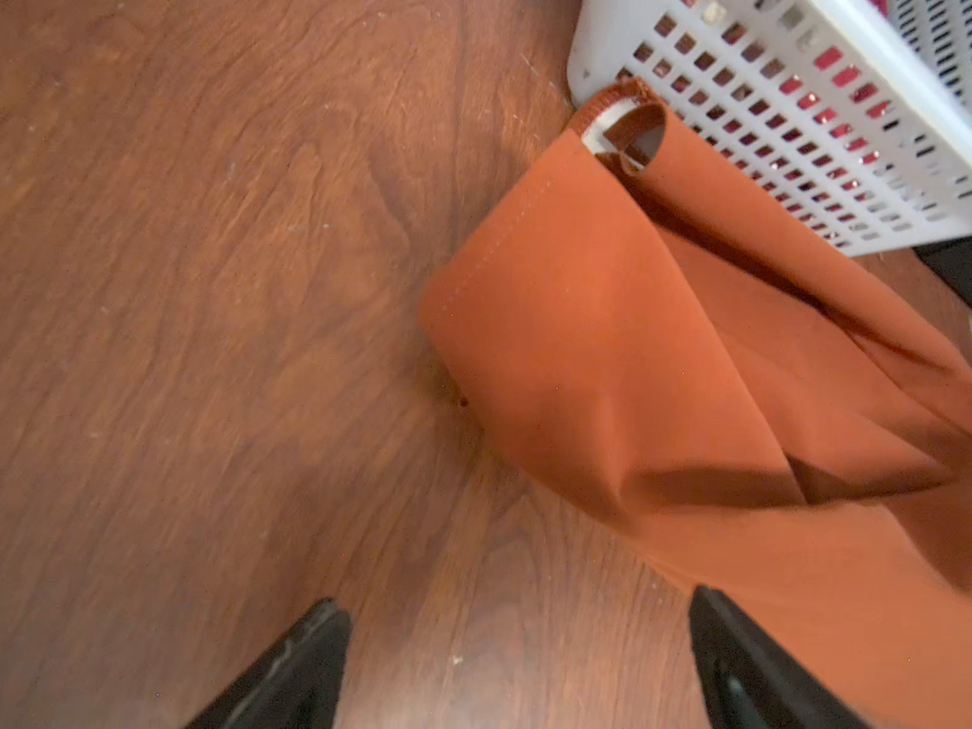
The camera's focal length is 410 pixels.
Query: Does the orange cloth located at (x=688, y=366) appear on the left or right relative to the tool tip?
Result: Right.
Query: If the gripper moves 3.6 cm in the direction it points, is it still short of the orange cloth, or not?
Result: Yes.
Query: Compute the up-down displacement of the orange cloth from the gripper's pointing axis in the gripper's own frame. Give it in cm.
Result: Up: 2.3 cm.
